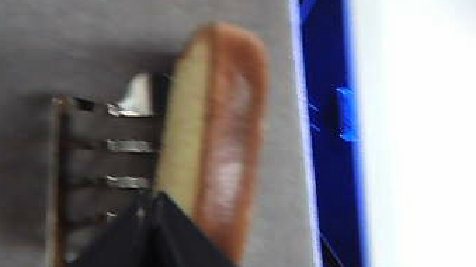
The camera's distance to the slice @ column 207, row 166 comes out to 20 cm.
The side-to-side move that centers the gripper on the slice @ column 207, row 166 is 2 cm right.
